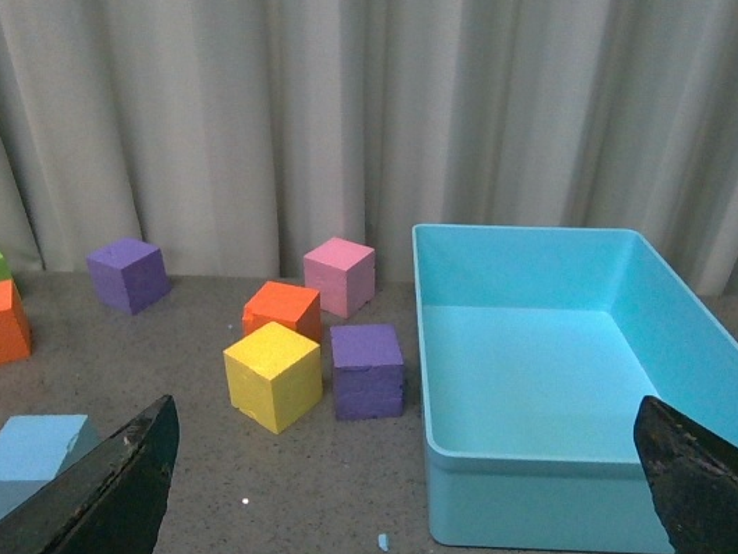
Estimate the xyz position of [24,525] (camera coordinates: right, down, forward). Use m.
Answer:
(-0.042, 0.031, 0.065)

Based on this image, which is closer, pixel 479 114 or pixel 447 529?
pixel 447 529

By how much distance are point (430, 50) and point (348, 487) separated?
17.78 inches

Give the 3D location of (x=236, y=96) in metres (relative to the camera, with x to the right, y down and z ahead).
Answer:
(-0.143, -0.194, 0.594)

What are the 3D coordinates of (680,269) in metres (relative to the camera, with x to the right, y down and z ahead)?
(0.406, -0.010, 0.733)

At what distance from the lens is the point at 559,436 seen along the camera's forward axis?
0.471m

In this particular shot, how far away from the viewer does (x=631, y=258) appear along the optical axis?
1.961 ft

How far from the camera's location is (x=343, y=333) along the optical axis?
1.612 ft

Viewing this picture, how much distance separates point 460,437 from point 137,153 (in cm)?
48.8

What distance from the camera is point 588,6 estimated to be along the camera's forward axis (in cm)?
55.2

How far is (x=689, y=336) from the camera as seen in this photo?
478 millimetres

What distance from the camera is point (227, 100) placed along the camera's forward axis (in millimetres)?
593

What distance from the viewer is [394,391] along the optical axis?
47.2 cm

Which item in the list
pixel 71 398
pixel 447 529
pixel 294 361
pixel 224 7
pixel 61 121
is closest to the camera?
pixel 447 529

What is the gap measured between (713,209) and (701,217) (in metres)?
0.017

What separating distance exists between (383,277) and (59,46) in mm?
457

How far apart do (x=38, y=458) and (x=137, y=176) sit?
39.9cm

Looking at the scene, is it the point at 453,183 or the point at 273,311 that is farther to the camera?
the point at 453,183

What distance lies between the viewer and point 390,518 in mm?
398

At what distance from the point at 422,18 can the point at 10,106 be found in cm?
47.4

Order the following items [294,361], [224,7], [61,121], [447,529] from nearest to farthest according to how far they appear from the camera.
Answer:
[447,529], [294,361], [224,7], [61,121]

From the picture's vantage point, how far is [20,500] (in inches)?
13.84

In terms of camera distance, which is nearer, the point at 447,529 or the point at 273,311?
the point at 447,529
